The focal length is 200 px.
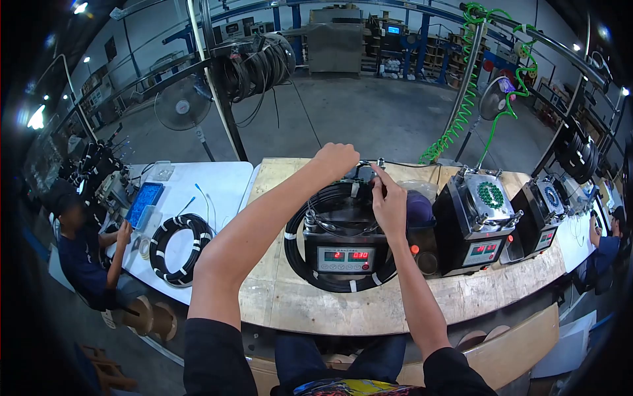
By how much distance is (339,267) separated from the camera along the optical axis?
0.52 meters

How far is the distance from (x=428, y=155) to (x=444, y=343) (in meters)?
0.83

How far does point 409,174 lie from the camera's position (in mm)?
906

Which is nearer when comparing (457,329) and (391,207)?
(391,207)

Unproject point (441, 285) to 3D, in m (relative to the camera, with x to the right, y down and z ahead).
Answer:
(0.394, 0.357, 0.574)

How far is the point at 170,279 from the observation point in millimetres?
504

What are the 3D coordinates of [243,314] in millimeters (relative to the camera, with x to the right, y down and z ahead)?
(-284, 428, 521)

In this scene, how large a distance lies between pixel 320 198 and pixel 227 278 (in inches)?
10.61

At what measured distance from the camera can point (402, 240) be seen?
373mm

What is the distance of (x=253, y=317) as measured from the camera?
518 millimetres

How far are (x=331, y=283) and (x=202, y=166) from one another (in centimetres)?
96.6

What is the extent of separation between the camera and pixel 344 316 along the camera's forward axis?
53.5 centimetres

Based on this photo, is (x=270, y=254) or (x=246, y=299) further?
(x=270, y=254)

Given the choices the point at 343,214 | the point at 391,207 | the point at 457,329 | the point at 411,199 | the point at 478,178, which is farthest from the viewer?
the point at 457,329

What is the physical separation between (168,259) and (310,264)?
27.52 inches

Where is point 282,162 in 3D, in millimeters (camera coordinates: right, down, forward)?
(-233, -107, 968)

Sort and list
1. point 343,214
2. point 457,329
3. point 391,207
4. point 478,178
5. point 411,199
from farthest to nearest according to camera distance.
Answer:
point 457,329
point 411,199
point 478,178
point 343,214
point 391,207

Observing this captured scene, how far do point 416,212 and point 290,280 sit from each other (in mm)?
485

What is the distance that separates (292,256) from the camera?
0.48 metres

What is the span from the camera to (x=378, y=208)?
1.284 feet

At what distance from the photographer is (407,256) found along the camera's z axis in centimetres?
36.6

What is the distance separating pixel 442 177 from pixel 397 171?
0.24 m

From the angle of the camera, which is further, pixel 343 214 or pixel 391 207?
pixel 343 214
